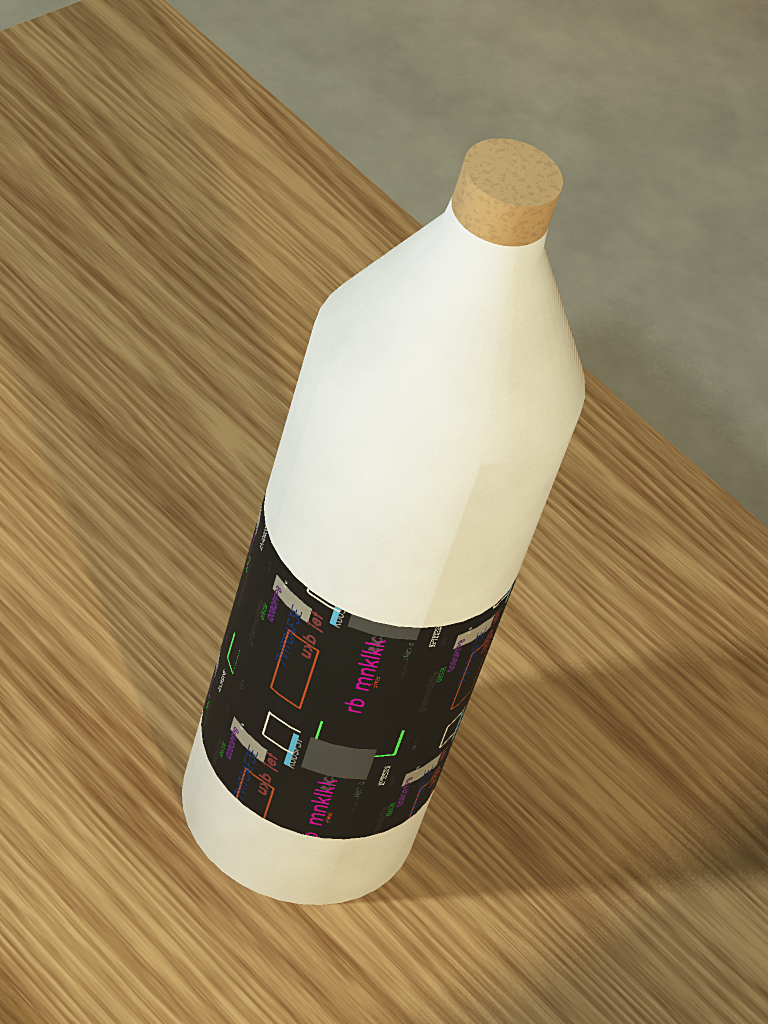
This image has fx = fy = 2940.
closer to camera (pixel (609, 384) vs pixel (407, 666)): pixel (407, 666)
closer to camera (the bottle @ (388, 542) vs pixel (184, 805)): the bottle @ (388, 542)
closer to camera (pixel (204, 386) vs pixel (215, 827)): pixel (215, 827)
